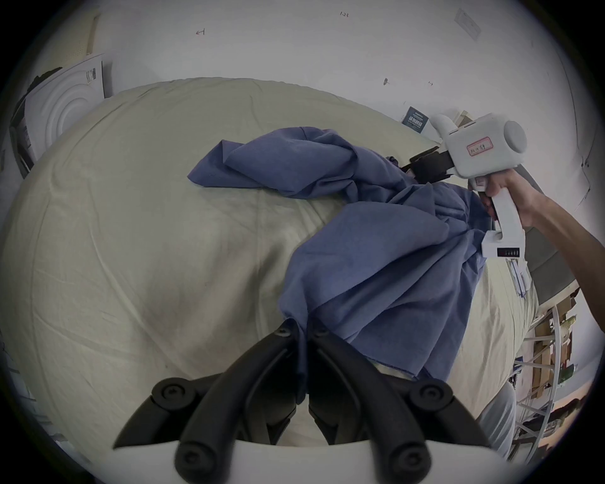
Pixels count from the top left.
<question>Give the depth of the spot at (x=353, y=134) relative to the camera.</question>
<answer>Roughly 31.5 cm</answer>
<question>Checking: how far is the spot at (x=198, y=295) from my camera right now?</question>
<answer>Roughly 10.6 cm</answer>
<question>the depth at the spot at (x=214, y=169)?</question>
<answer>Roughly 15.0 cm</answer>
